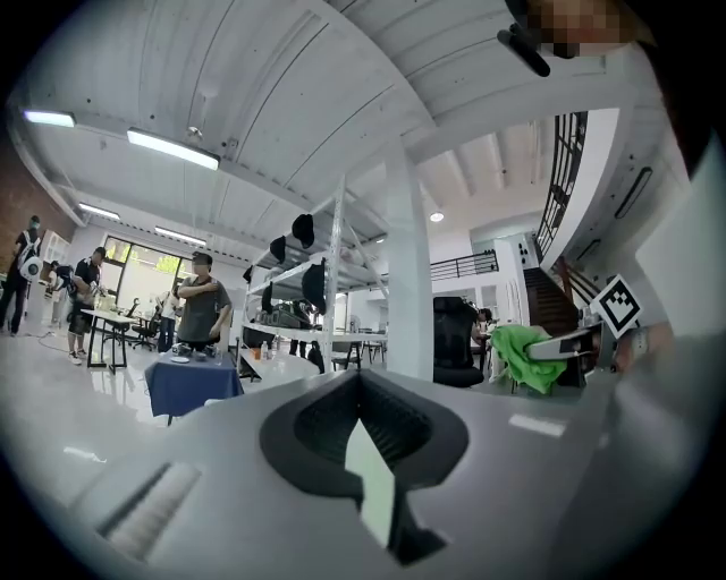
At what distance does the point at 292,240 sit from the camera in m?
1.547

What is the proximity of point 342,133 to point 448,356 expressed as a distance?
2.528 metres

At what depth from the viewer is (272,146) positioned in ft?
4.942

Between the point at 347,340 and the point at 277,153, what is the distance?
7.194 ft

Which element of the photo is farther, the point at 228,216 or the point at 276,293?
the point at 228,216

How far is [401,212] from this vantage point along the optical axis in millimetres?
1189

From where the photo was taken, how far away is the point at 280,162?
1738 millimetres

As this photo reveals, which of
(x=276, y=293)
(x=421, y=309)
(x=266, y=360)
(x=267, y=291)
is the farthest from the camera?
(x=276, y=293)

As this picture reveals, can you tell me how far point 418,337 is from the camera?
2.992ft

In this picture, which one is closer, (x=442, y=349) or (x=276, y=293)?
(x=442, y=349)

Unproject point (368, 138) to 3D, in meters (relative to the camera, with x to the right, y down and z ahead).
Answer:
(0.109, -1.579, 1.484)

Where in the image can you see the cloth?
(524,355)

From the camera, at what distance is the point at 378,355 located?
449.4cm

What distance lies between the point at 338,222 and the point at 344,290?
0.826 m

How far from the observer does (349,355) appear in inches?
69.22

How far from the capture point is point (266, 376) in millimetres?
878

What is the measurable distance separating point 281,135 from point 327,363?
2.184m

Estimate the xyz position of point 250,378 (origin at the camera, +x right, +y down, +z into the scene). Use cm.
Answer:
(-177.1, 152.7, 233.8)
